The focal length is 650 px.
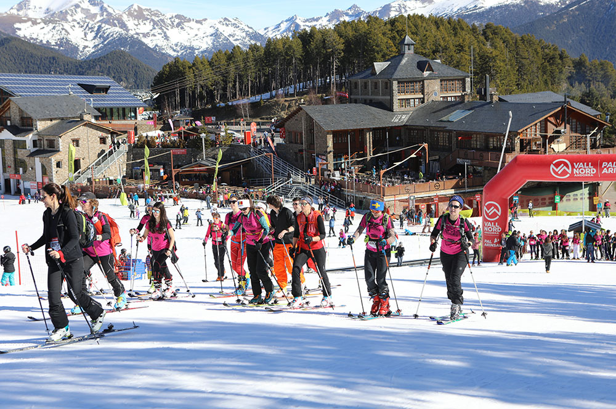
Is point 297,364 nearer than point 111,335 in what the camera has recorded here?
Yes

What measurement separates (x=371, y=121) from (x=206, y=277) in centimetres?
3844

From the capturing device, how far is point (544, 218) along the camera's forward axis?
34.6 metres

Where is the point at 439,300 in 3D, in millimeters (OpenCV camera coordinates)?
(2201, 1598, 10844)

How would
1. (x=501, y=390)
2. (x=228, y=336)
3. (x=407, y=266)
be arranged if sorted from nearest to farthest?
(x=501, y=390)
(x=228, y=336)
(x=407, y=266)

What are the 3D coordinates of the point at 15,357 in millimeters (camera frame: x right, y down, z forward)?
(-3010, 1573, 6672)

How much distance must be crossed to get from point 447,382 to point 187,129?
59.7 meters

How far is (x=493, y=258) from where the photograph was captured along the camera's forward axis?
21.2 meters

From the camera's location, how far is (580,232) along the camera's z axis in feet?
86.3

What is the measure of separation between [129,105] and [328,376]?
66.4m

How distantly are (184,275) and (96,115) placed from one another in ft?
170

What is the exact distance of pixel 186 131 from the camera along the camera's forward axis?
6088cm

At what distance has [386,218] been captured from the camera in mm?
8891

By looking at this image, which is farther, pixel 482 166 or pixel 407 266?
pixel 482 166

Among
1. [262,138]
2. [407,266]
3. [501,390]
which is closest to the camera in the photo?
[501,390]

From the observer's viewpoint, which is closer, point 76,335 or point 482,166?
point 76,335

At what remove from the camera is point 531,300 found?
36.6ft

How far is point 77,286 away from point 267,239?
3.10 meters

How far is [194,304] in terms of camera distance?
400 inches

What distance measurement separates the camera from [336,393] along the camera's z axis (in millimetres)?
5461

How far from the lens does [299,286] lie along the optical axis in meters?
9.63

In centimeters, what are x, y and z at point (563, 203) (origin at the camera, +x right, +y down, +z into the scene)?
(1653, -8, 4184)

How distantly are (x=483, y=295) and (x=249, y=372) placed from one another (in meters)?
6.60
